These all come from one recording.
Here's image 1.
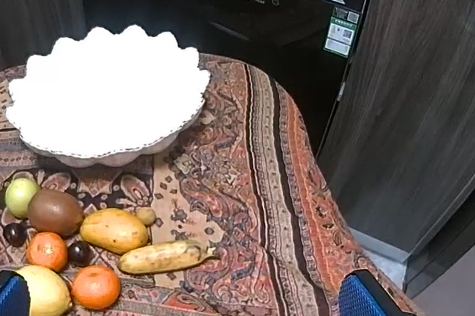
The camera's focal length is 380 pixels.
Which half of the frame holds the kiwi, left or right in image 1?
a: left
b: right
a

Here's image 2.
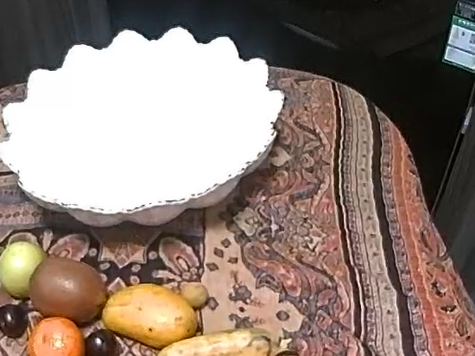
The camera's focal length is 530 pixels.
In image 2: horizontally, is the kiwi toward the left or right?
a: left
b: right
a

